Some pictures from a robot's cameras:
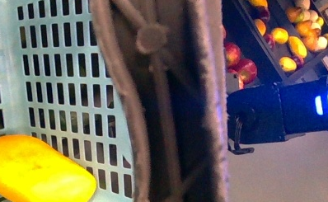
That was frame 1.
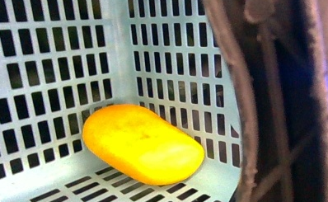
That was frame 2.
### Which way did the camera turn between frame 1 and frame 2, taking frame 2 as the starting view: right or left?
right

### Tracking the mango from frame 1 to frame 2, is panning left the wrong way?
yes

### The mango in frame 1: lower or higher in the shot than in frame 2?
lower

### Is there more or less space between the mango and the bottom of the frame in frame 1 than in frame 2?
less

